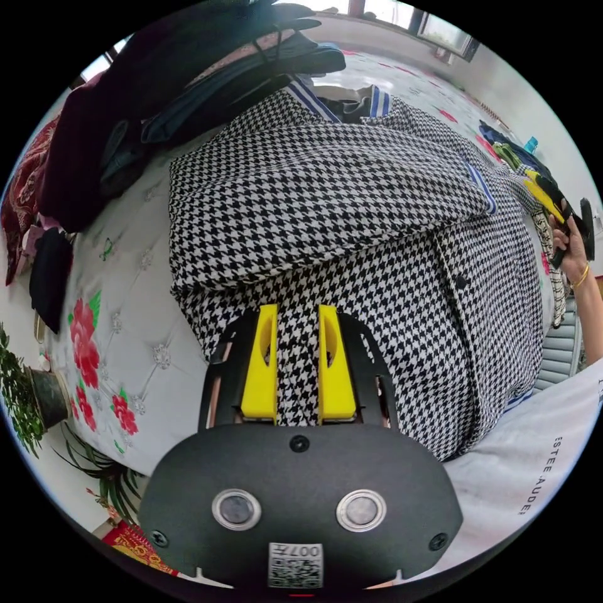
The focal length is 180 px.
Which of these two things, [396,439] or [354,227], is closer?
[396,439]

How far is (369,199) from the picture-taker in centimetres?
15.4

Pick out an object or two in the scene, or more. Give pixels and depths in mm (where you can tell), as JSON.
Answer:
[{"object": "potted plant", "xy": [31, 390]}, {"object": "bed", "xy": [125, 276]}, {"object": "plaid jacket", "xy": [352, 207], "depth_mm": 153}]

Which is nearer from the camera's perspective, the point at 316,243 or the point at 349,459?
the point at 349,459

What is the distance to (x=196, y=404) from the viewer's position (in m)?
0.181

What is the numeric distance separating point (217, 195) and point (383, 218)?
16.7 centimetres

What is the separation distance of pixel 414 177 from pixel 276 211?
17.1 cm

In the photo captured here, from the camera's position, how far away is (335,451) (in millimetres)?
43

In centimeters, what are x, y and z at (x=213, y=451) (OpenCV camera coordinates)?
(-2.8, 4.5, 4.0)

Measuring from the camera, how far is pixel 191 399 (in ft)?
0.597

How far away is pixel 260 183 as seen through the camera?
0.477 ft

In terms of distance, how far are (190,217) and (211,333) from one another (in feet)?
0.394

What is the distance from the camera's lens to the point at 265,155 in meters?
0.167

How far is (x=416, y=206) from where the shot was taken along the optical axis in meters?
0.155

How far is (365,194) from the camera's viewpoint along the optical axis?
0.507 feet

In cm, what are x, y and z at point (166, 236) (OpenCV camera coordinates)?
(-19.7, -10.2, 19.9)

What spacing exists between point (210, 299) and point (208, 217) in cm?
8.2
